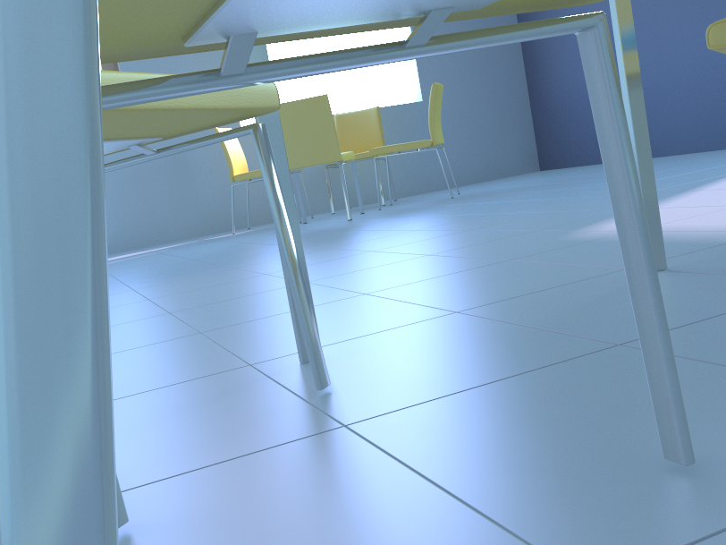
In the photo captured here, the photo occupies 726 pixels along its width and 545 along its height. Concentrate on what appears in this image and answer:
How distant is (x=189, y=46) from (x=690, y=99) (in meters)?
5.21

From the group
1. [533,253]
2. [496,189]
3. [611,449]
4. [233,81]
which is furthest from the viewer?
[496,189]

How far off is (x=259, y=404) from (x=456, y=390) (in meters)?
0.24

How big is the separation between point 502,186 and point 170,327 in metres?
3.81

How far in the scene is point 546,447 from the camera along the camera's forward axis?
669 mm

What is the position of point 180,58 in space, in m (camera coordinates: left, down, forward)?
(1.27, -1.49, 5.46)

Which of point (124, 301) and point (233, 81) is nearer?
point (233, 81)

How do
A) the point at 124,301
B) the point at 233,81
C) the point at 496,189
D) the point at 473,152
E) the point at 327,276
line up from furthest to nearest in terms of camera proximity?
1. the point at 473,152
2. the point at 496,189
3. the point at 124,301
4. the point at 327,276
5. the point at 233,81

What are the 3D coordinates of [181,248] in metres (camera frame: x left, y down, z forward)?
(1.05, -0.14, 4.56)

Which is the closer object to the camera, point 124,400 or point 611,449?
point 611,449

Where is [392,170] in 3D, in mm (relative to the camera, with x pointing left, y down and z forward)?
(-230, -788, 6117)

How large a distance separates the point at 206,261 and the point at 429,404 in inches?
99.2

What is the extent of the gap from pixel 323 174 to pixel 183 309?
407 cm

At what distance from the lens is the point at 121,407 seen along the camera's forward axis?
3.44ft

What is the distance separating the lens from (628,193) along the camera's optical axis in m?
0.55

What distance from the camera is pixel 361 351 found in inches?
44.9

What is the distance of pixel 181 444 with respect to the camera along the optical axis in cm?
85

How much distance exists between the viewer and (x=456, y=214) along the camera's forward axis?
3451 millimetres

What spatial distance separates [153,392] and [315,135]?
336 centimetres

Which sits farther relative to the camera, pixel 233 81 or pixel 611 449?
pixel 611 449

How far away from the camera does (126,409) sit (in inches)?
40.8

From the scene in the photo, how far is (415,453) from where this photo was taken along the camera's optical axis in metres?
0.71

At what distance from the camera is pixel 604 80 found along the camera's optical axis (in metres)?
0.54
